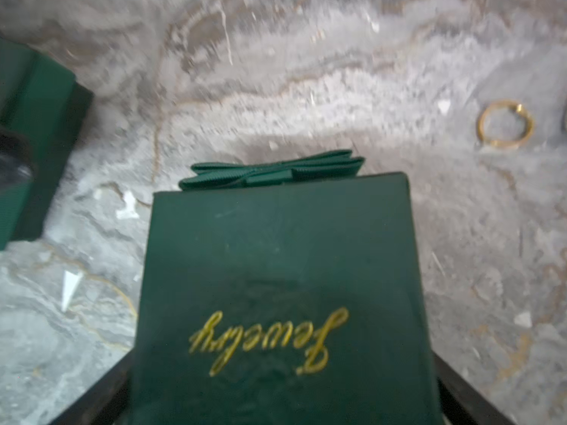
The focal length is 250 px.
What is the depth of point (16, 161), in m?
0.090
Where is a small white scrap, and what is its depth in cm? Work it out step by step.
Location: (126, 214)
Opposite edges: (126, 191), (127, 218)
Apparent size = √((127 - 126)² + (218 - 191)²) = 27 px
Actual size ≈ 1.3 cm
Distance from the camera = focal length · actual size / apparent size = 250 · 1.3 / 27 = 12.0 cm
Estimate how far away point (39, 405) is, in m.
0.128
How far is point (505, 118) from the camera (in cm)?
11.0
